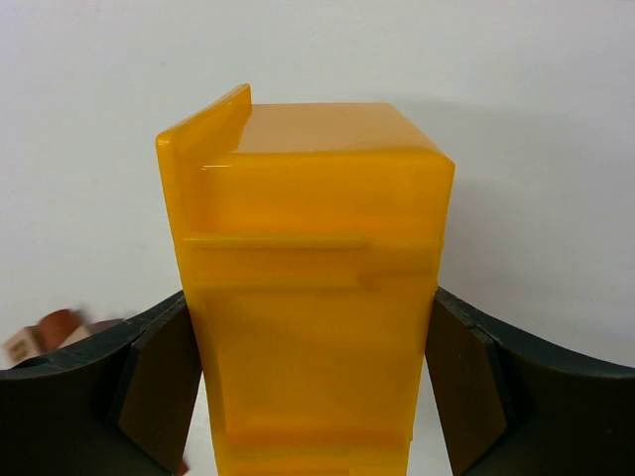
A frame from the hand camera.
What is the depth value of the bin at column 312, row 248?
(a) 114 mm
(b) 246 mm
a
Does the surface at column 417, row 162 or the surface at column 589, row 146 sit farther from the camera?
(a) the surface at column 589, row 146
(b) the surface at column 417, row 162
a
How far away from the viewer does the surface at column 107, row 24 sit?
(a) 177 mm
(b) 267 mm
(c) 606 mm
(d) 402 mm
d
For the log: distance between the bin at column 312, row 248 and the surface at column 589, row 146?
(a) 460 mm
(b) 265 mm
b
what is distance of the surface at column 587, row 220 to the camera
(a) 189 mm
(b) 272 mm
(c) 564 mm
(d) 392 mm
b
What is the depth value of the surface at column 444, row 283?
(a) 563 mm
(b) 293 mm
b
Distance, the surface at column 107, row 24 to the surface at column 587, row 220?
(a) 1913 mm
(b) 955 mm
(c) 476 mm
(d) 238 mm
c
